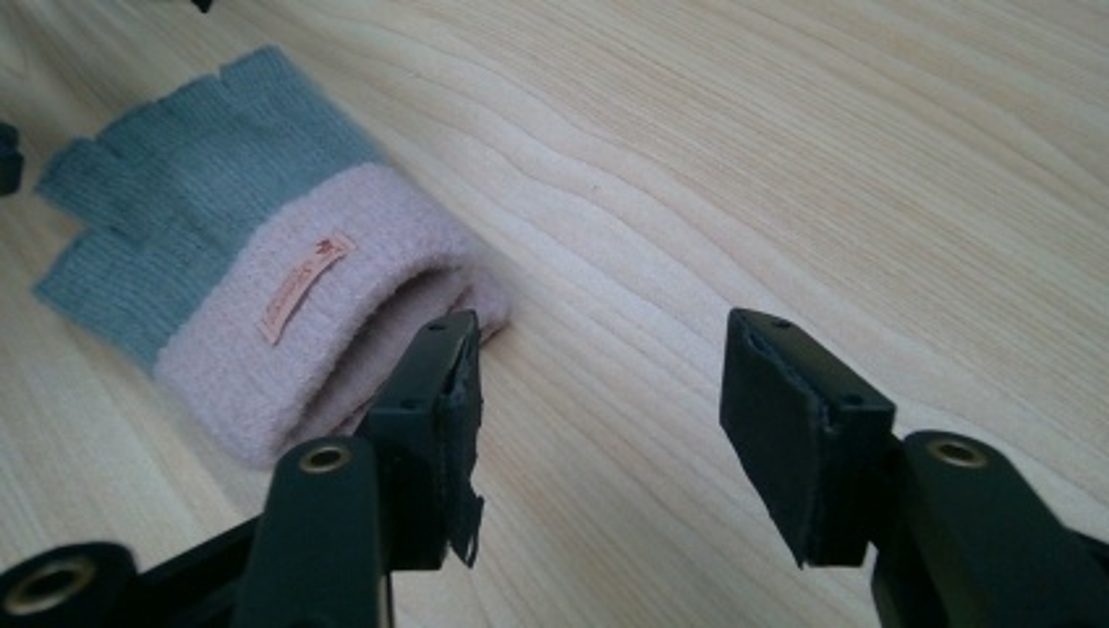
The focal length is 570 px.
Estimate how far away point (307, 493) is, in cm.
6.0
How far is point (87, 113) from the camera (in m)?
0.229
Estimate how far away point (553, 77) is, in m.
0.218
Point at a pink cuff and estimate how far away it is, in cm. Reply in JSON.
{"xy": [283, 393], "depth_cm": 13.0}
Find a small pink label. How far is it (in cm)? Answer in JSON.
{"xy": [333, 247], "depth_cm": 14.3}
